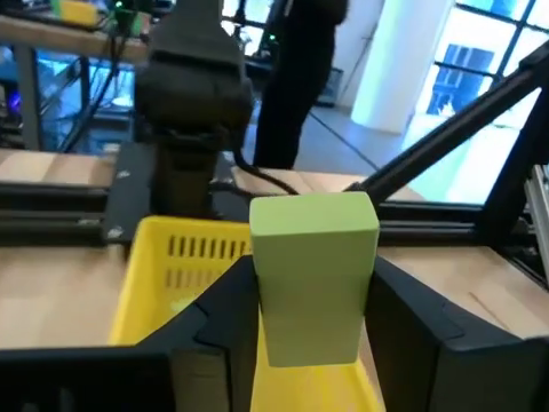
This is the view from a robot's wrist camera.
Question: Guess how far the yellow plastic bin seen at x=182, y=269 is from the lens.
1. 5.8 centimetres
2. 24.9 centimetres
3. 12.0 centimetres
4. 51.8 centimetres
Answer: 2

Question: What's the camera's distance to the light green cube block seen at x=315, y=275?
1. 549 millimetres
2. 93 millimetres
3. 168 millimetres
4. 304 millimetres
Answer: 2

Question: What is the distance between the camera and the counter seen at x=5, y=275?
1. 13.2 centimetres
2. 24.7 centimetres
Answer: 2

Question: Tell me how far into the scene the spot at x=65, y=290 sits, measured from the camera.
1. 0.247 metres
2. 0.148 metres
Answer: 1

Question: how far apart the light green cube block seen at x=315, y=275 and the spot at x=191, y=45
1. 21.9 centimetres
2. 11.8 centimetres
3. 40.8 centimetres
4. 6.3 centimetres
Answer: 1

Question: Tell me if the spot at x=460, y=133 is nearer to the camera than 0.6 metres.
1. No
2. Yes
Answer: 2

